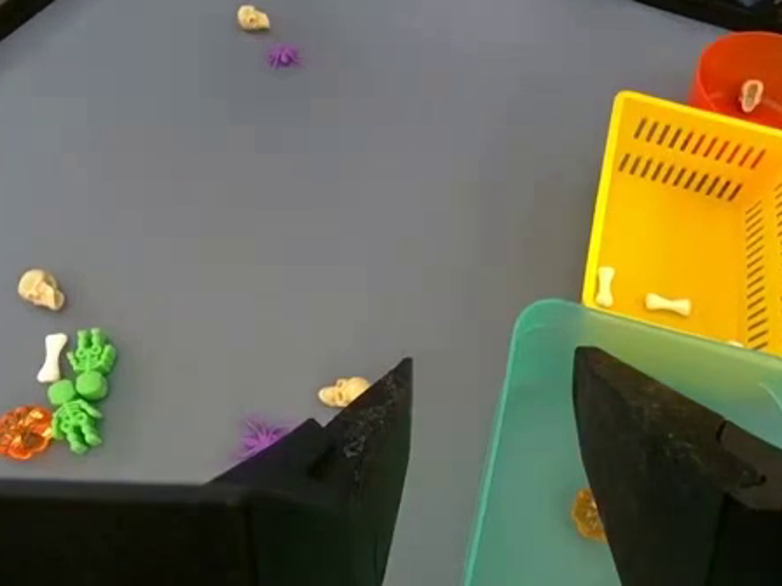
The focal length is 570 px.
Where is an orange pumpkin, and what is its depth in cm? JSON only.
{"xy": [21, 435], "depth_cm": 24.7}
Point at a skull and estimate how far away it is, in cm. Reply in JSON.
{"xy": [41, 292], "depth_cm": 28.0}
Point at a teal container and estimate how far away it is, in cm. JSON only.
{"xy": [529, 551], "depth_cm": 24.7}
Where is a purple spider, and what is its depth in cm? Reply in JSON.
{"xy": [285, 56], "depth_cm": 39.6}
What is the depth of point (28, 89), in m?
0.363
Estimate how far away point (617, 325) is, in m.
0.242
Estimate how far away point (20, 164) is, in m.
0.332
